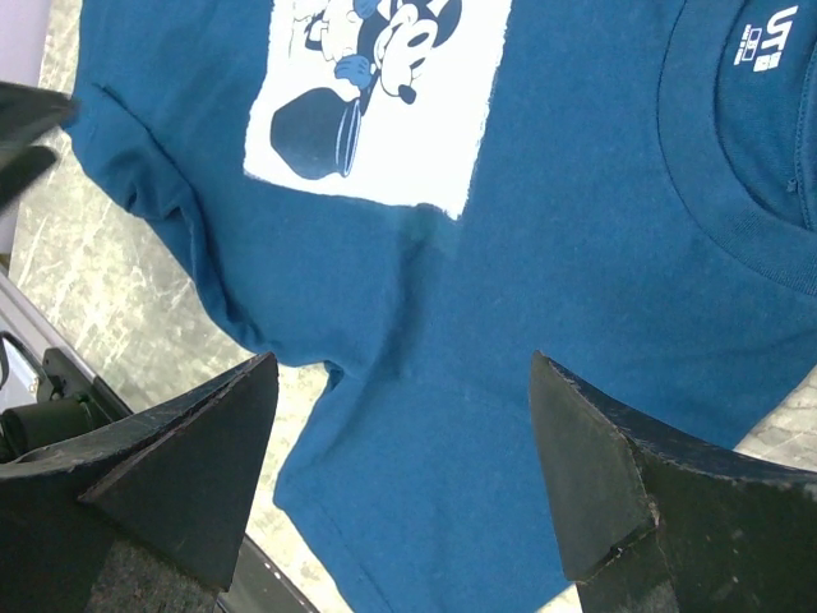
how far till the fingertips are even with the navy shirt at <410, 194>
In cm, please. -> 15.1cm forward.
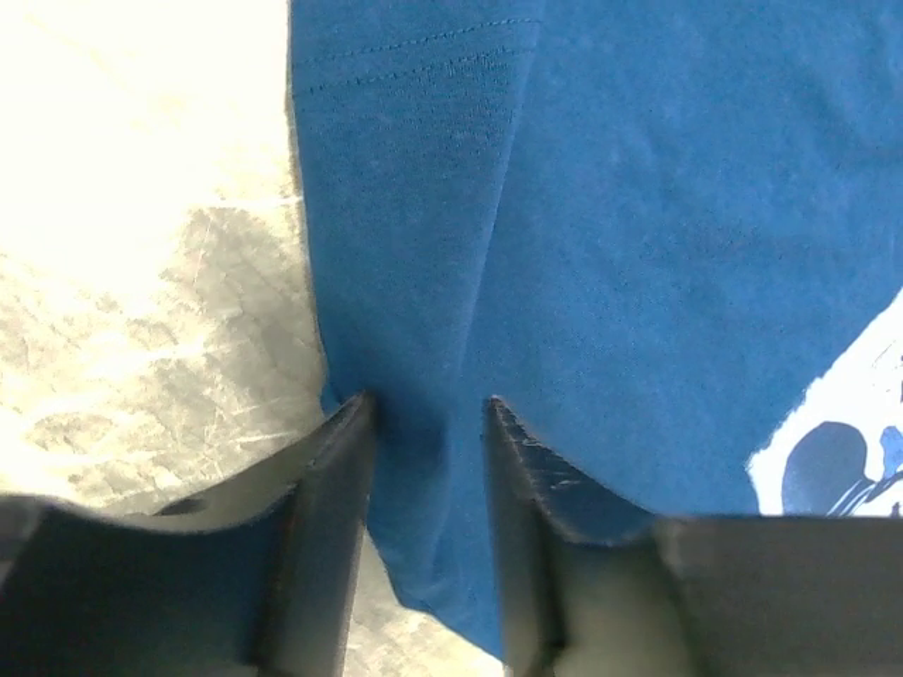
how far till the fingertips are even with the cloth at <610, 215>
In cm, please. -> 6.3cm forward.
